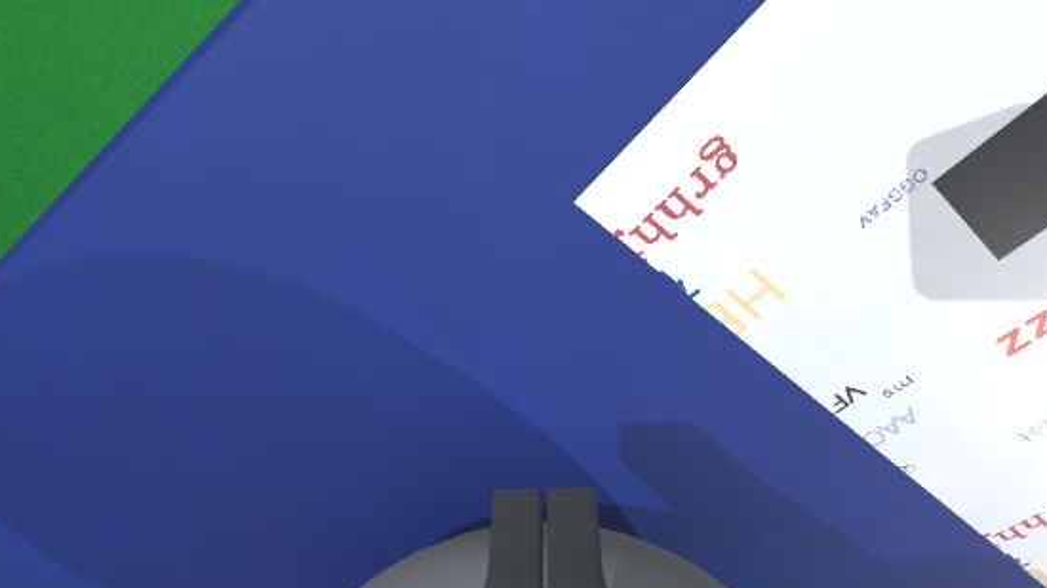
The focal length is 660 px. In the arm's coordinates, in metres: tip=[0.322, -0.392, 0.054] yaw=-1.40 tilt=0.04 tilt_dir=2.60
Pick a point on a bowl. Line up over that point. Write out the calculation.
Bowl: pixel (461, 577)
Going straight down, the gripper lands at: (549, 338)
Error right in the picture ≈ -0.020 m
Error up in the picture ≈ -0.040 m
Picture right, in the arm's axes = (cos(yaw), sin(yaw)) = (cos(-1.40), sin(-1.40)) = (0.170, -0.985)
Picture up, in the arm's axes = (-sin(yaw), cos(yaw)) = (0.985, 0.170)
Move = error right × picture right + error up × picture up = -0.020 × (0.170, -0.985) + (-0.040) × (0.985, 0.170) = (-0.043, 0.013) m
Goal = tip + move = (0.322, -0.392) + (-0.043, 0.013) = (0.279, -0.379) m
Length of the move = √((-0.043)² + 0.013²) = 0.045 m
Lined up to begin with (within 0.02 m)? 0.045 ≥ 0.02, so no
